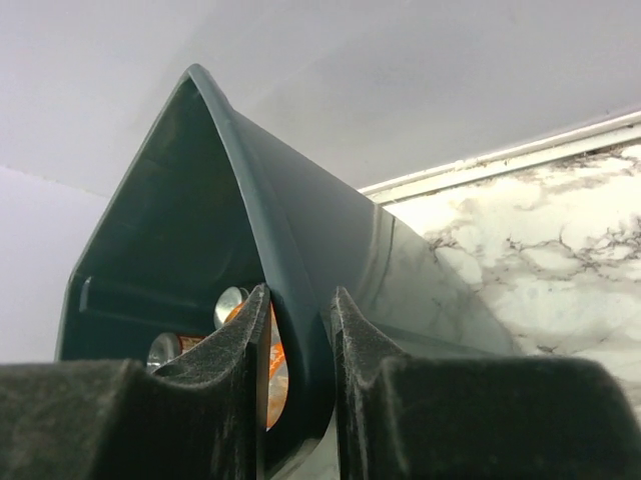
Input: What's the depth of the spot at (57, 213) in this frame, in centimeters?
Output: 73.3 centimeters
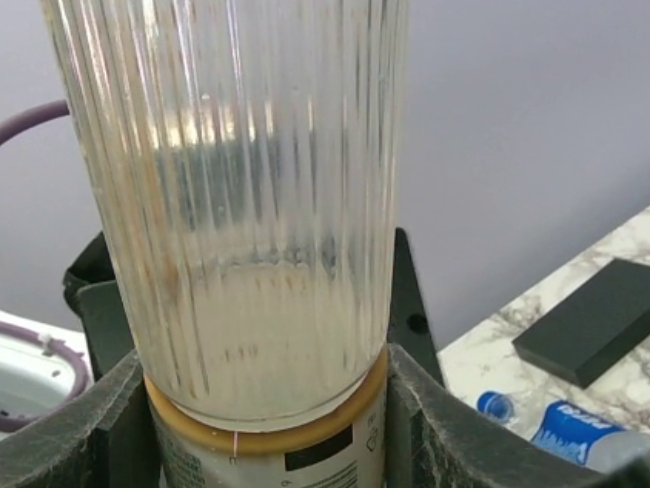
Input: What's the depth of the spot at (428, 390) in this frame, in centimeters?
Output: 10.8 centimeters
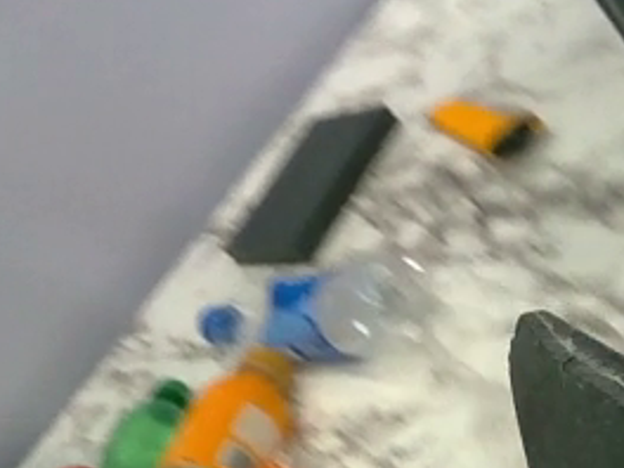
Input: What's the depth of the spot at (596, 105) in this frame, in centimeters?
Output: 64.2 centimeters
